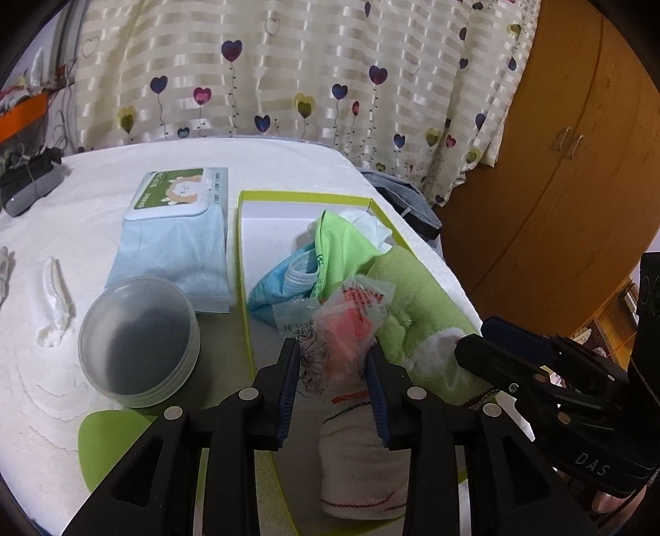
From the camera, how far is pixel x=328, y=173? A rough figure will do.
39 centimeters

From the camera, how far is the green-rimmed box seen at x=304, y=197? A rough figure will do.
26 centimeters

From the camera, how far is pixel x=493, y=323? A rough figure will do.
14 centimeters

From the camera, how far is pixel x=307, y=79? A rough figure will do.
52 centimeters

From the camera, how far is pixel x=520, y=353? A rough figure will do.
13 centimeters

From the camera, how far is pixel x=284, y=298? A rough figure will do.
16 centimeters

